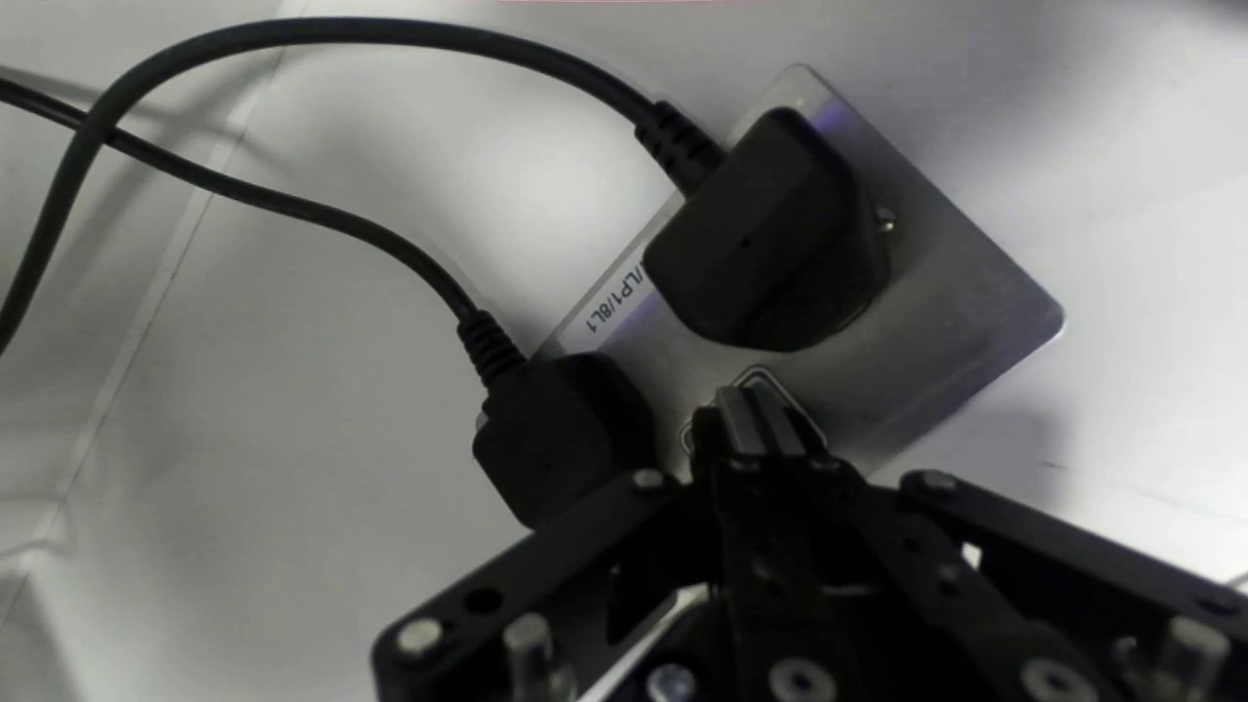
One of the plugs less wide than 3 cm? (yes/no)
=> no
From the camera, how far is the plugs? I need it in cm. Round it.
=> 14 cm from the camera.
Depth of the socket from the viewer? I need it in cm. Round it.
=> 15 cm.
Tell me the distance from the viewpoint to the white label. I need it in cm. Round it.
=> Looks like 19 cm.
